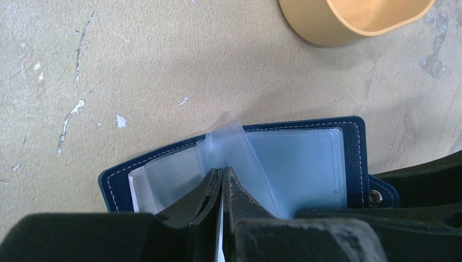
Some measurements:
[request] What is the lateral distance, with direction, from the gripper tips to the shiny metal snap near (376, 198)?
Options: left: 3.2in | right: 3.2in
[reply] right: 3.2in
